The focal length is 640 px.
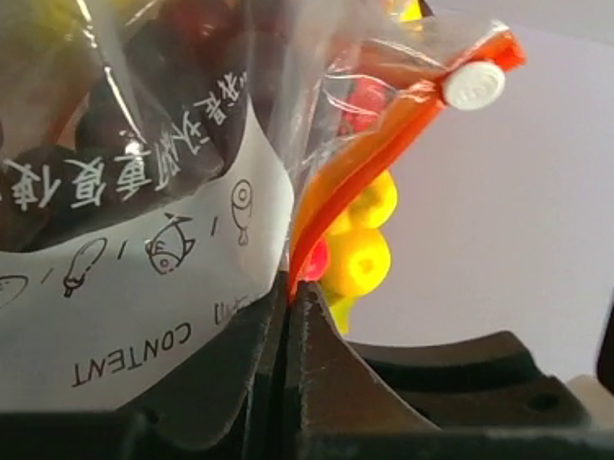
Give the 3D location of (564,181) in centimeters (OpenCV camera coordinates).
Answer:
(31.4, -5.9, 76.3)

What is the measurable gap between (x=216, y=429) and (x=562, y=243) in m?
0.772

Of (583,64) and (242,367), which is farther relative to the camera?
(583,64)

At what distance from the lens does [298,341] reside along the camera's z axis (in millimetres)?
102

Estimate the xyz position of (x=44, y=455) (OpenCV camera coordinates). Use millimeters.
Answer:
(-13, 11, 33)

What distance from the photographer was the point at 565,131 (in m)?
0.759

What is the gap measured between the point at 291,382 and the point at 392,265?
739 millimetres

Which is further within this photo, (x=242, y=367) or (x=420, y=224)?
(x=420, y=224)

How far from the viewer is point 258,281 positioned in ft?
0.461

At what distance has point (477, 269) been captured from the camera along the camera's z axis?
79.4 cm

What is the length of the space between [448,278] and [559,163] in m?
0.196

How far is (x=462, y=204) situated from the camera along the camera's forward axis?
79.3 cm

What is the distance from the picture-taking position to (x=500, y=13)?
0.742 m

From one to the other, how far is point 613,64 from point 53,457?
2.733 ft

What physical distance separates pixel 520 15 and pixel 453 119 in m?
0.147

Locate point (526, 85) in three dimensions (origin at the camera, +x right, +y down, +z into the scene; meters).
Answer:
(0.272, -0.178, 0.766)

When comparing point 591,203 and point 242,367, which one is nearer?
point 242,367

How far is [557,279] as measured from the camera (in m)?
0.773

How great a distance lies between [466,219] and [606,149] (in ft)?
0.616

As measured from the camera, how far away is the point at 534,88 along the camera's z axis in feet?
2.507

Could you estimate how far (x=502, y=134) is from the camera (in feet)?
2.548
